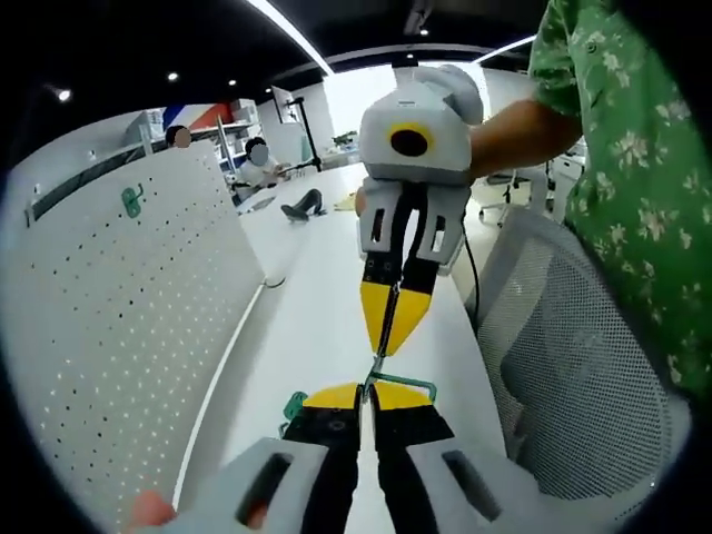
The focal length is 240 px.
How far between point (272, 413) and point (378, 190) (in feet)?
1.012

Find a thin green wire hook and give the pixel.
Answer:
(416,383)

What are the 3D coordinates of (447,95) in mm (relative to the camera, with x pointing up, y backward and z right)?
(105, -103, 51)

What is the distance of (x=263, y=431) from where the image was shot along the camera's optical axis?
0.802 ft

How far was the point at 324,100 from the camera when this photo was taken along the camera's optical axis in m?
4.273

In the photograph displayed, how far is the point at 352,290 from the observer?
0.460 m

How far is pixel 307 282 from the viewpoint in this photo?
0.520m

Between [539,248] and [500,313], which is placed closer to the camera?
[539,248]

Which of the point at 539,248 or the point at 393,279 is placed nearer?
the point at 393,279

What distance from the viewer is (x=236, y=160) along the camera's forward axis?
3.091 metres

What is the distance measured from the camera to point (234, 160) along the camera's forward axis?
3.046 metres

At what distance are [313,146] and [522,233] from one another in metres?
2.092

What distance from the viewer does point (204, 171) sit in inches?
13.84

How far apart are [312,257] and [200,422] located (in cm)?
46.9

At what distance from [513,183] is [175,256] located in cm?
224.2

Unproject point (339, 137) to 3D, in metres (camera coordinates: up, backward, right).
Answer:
(2.277, -3.497, -0.375)

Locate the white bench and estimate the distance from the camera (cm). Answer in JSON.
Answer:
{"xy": [323, 300], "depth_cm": 45.4}

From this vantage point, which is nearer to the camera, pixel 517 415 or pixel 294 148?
pixel 517 415

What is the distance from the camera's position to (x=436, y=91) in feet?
0.348
